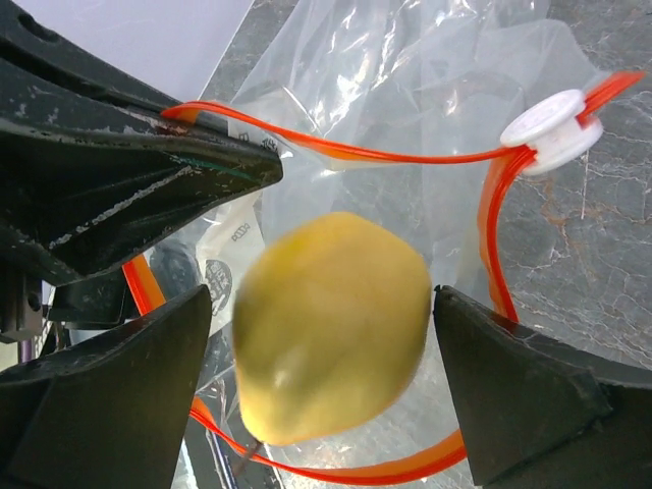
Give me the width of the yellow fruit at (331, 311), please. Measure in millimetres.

That'd be about 66 mm.

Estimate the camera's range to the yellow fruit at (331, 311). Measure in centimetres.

Roughly 12.0 cm.

